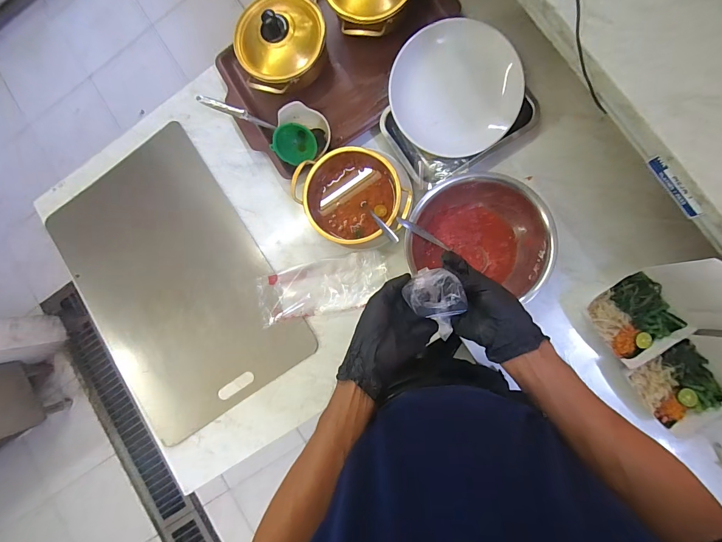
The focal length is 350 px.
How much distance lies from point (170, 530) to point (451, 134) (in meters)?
1.857

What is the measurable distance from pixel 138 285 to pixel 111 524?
5.288 feet

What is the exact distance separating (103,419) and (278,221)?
1.483m

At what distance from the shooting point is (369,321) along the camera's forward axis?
1.399 feet

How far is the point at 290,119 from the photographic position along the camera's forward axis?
681mm

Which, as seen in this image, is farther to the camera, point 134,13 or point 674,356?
point 134,13

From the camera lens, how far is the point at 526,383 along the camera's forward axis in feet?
1.295

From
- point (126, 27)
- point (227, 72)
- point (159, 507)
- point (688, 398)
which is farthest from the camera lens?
point (126, 27)

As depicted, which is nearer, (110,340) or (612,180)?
(612,180)

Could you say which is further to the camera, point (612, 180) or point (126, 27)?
point (126, 27)

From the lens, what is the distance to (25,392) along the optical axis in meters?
1.347

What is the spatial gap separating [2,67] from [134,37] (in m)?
0.680

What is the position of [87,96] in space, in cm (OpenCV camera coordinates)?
(-126.8, -80.8, 161.9)

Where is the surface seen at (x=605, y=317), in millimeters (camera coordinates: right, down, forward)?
(410, 78, 586)

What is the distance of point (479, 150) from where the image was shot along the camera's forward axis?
2.098 ft

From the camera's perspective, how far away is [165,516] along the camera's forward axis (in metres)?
1.478

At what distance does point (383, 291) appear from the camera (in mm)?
438

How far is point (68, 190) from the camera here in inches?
31.15

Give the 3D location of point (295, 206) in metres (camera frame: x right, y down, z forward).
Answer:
(-0.136, -0.132, 0.720)

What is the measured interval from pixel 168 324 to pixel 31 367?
1290 mm

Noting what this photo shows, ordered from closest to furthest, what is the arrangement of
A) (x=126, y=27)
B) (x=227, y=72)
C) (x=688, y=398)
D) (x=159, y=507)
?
(x=688, y=398) < (x=227, y=72) < (x=159, y=507) < (x=126, y=27)

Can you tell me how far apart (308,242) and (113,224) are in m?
0.435

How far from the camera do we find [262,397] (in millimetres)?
710
